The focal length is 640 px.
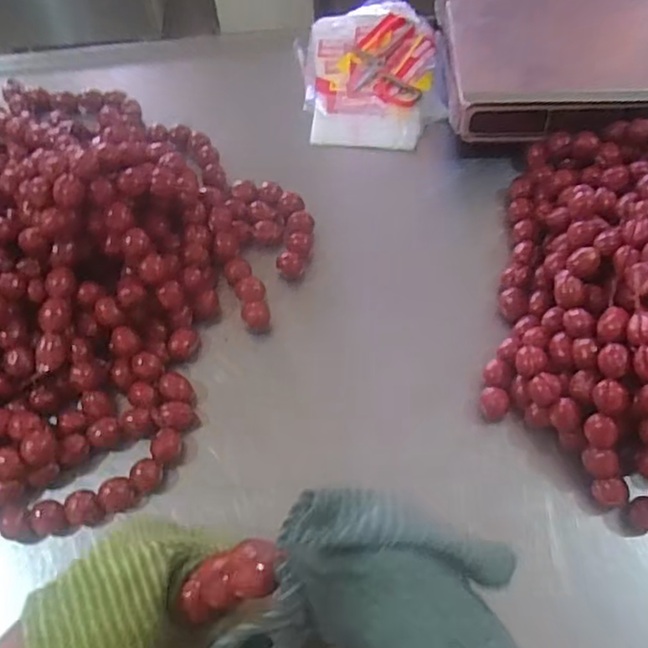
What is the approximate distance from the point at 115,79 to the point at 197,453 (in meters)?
0.68

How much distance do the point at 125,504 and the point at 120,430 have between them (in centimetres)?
8.6

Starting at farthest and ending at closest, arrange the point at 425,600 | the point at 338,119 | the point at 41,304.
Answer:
1. the point at 338,119
2. the point at 41,304
3. the point at 425,600

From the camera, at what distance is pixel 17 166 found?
86.9 cm

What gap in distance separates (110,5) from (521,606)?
2.09m

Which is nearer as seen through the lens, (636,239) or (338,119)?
(636,239)

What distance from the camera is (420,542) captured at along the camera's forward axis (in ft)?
1.18

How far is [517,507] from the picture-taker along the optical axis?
2.243 ft

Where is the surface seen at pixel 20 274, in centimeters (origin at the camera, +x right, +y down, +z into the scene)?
(-36.1, -5.9, 75.8)

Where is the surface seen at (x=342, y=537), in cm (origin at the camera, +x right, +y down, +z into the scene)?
(1.0, 11.5, 34.3)

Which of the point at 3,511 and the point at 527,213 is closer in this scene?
the point at 3,511

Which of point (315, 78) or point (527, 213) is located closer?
point (527, 213)

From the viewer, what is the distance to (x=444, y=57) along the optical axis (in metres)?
0.93

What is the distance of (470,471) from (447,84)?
0.56 meters

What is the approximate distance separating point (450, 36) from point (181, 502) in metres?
0.75

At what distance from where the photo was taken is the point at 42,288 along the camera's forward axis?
75.8 centimetres

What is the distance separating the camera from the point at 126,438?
72.9cm

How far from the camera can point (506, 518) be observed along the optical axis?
682mm

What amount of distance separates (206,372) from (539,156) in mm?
542

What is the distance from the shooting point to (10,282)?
73.8 cm

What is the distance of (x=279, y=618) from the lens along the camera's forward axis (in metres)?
0.36

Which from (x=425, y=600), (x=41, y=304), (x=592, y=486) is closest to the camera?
(x=425, y=600)

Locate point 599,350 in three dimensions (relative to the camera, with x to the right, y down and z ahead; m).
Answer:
(0.294, 0.028, 0.679)
